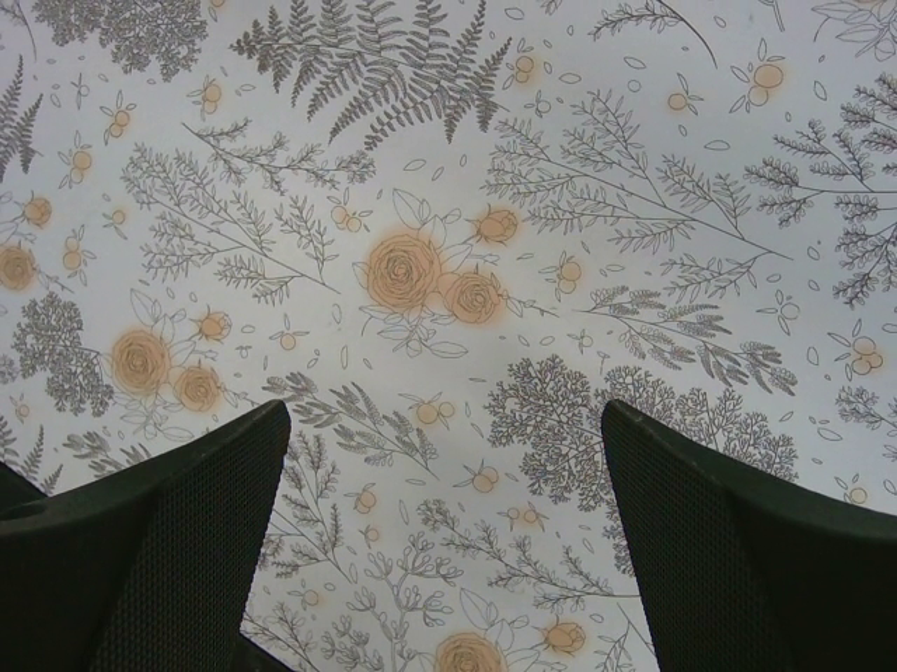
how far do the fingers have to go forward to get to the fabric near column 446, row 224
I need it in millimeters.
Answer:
Looks like 154 millimeters.
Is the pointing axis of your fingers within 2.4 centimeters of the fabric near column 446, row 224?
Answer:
no
